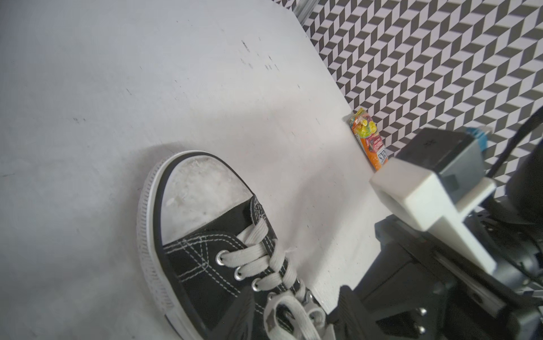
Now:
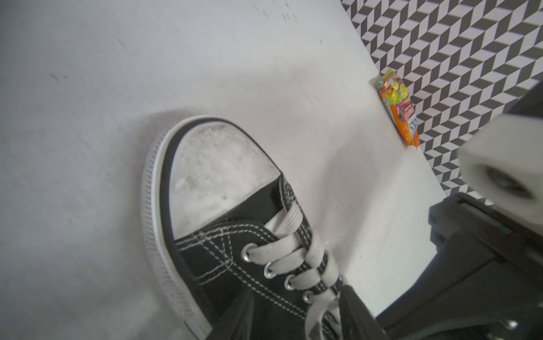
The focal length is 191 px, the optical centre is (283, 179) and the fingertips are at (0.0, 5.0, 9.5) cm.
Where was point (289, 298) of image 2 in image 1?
[255, 298]
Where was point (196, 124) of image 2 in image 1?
[186, 157]
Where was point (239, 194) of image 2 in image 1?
[217, 210]
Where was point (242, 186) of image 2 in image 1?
[219, 204]
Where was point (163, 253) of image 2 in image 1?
[152, 256]
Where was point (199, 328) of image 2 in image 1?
[177, 319]
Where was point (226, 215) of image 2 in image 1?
[205, 226]
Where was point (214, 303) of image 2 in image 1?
[191, 298]
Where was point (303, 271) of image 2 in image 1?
[267, 274]
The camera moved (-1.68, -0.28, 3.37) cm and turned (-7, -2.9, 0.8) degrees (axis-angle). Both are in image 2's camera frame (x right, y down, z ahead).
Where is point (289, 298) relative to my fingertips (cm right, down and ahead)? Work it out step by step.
Match in image 1: (255, 298)
Lens distortion: small
Corrected for the turn = (255, 298) rotated by (7, 2.9, -0.8) degrees = (268, 267)
Parallax in y = 267 - 298 = -31 px
Pixels from centre = 267 - 179 = 88 px
Depth = (focal length × move down - pixels from centre × move ahead) / parallax = (191 × (-0.28) - 88 × 3.37) / (-31) = (-53.48 - 296.56) / (-31) = -350.04 / (-31) = 11.3 cm
Right of the camera ≈ 0.3 cm
Down from the camera ≈ 6.6 cm
Offset = (right, down, depth) - fingertips = (0.3, 6.6, 11.3) - (0.0, 5.0, 9.5) = (0.3, 1.6, 1.8) cm
Between the fingers? no
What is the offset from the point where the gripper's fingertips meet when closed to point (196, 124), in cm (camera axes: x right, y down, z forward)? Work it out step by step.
Match in image 1: (186, 157)
Lens distortion: small, but non-square pixels can throw off triangulation
Estimated depth ≈ 10.7 cm
Right of the camera ≈ -5.0 cm
Down from the camera ≈ -2.9 cm
Offset = (right, down, depth) - fingertips = (-5.0, -2.9, 10.7) - (0.0, 5.0, 9.5) = (-5.0, -7.9, 1.2) cm
Between the fingers? no
